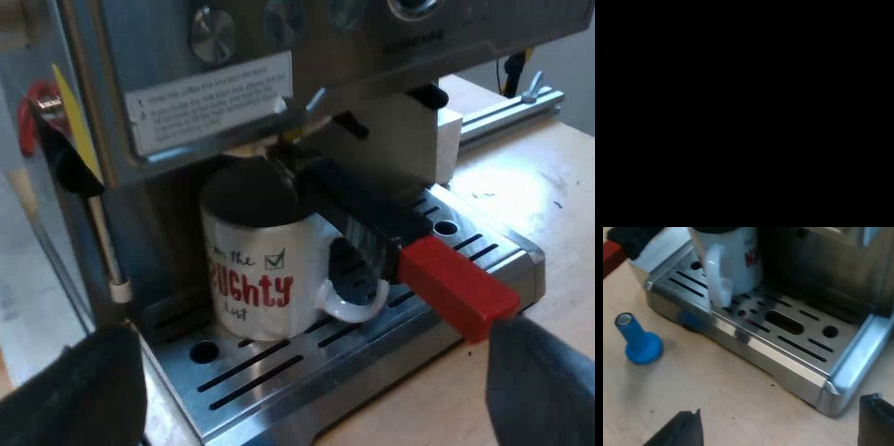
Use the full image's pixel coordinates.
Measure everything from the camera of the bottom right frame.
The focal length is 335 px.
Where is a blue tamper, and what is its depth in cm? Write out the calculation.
Position in the image: (639, 341)
Opposite edges: (615, 323), (657, 359)
Apparent size = sqrt((657 - 615)**2 + (359 - 323)**2) = 55 px
Actual size ~ 7.2 cm
Depth = focal length * actual size / apparent size = 335 * 7.2 / 55 = 43.9 cm
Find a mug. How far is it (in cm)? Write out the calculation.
Position in the image: (729, 255)
Opposite edges: (700, 261), (759, 253)
Apparent size = sqrt((759 - 700)**2 + (261 - 253)**2) = 60 px
Actual size ~ 7.3 cm
Depth = focal length * actual size / apparent size = 335 * 7.3 / 60 = 40.8 cm
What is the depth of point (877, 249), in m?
0.353
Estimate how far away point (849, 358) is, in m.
0.379
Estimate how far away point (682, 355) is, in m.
0.468
